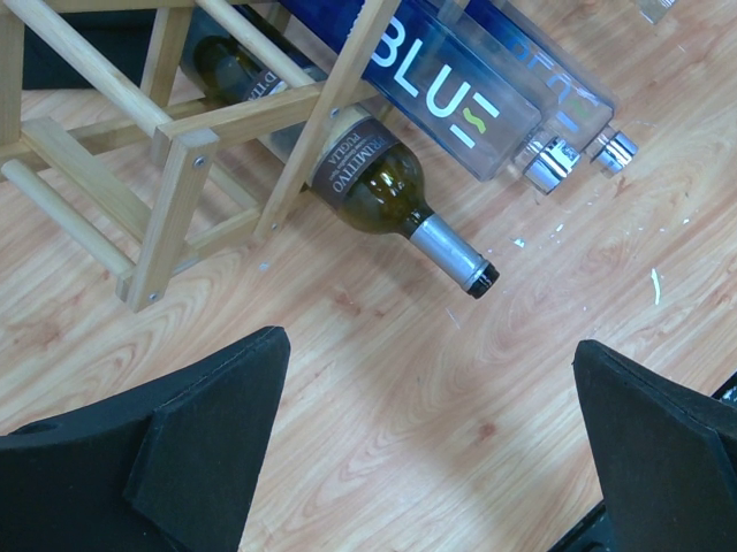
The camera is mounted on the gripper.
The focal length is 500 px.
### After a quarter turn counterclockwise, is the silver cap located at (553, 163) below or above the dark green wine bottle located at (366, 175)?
Above.

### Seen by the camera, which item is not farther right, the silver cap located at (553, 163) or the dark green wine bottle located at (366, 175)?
The dark green wine bottle.

